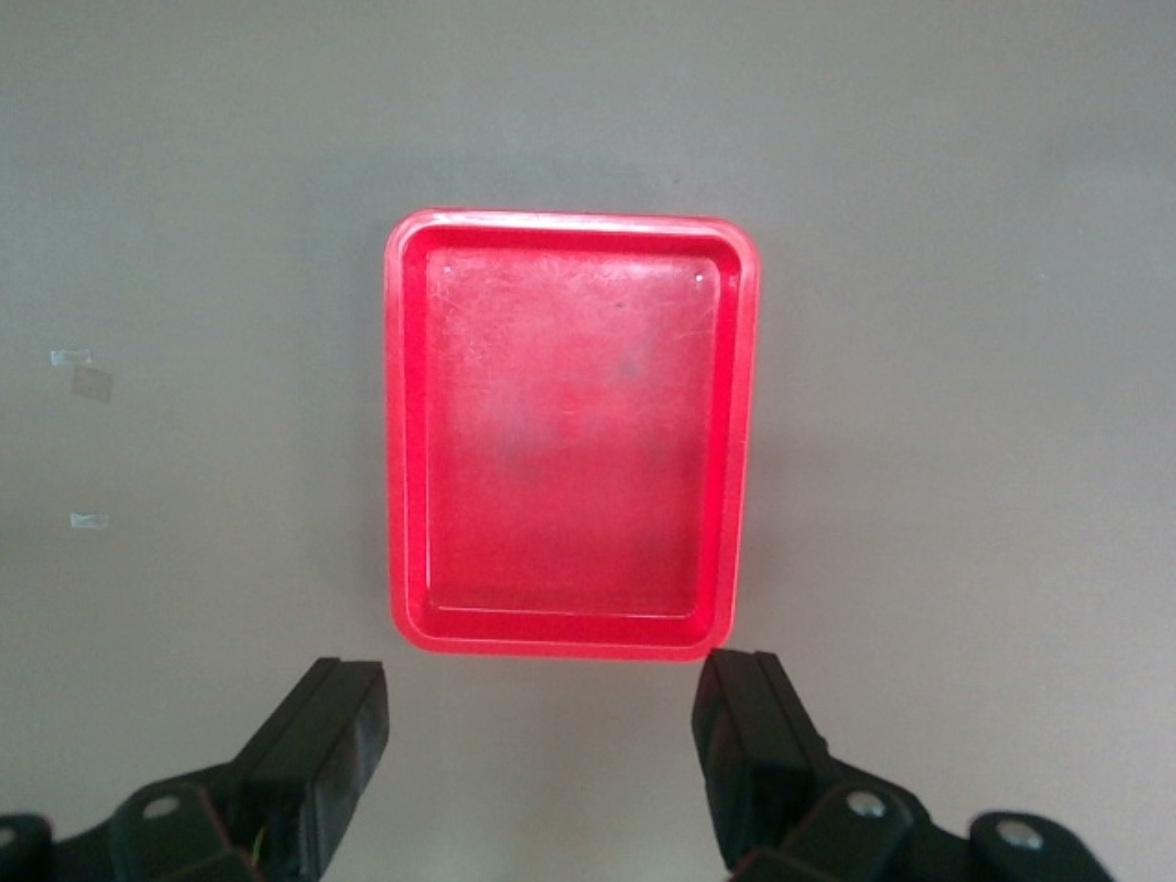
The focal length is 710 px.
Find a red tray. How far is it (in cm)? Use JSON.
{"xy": [570, 350], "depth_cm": 54.0}
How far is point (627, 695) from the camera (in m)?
0.59
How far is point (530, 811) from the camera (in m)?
0.61
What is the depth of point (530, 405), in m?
0.55
